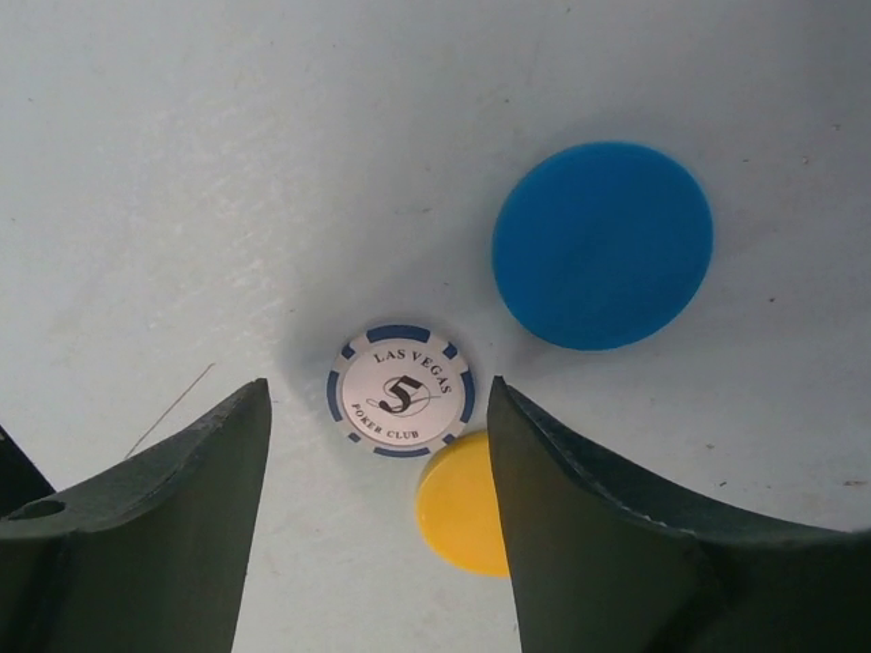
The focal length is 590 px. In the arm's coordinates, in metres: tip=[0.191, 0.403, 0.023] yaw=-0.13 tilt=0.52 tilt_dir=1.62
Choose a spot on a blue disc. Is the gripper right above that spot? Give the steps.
Blue disc: pixel (602, 245)
Spot straight below the gripper: (381, 373)
Gap right in the image ≈ 0.052 m
Gap up in the image ≈ 0.038 m
Image right, in the arm's axes = (cos(yaw), sin(yaw)) = (cos(-0.13), sin(-0.13)) = (0.992, -0.130)
Image up, in the arm's axes = (-sin(yaw), cos(yaw)) = (0.130, 0.992)
Move = gap right × image right + gap up × image up = 0.052 × (0.992, -0.130) + 0.038 × (0.130, 0.992) = (0.057, 0.031) m
New position = tip + move = (0.191, 0.403) + (0.057, 0.031) = (0.248, 0.434) m
Distance to move = √(0.057² + 0.031²) = 0.065 m
Lined up (within 0.02 m)? 0.065 ≥ 0.02, so no
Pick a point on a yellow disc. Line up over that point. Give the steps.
Yellow disc: pixel (464, 504)
Spot straight below the gripper: (381, 373)
Gap right in the image ≈ 0.024 m
Gap up in the image ≈ -0.039 m
Image right, in the arm's axes = (cos(yaw), sin(yaw)) = (cos(-0.13), sin(-0.13)) = (0.992, -0.130)
Image up, in the arm's axes = (-sin(yaw), cos(yaw)) = (0.130, 0.992)
Move = gap right × image right + gap up × image up = 0.024 × (0.992, -0.130) + (-0.039) × (0.130, 0.992) = (0.019, -0.042) m
New position = tip + move = (0.191, 0.403) + (0.019, -0.042) = (0.210, 0.361) m
Distance to move = √(0.019² + (-0.042)²) = 0.046 m
Lined up before moving (within 0.02 m)? 0.046 ≥ 0.02, so no
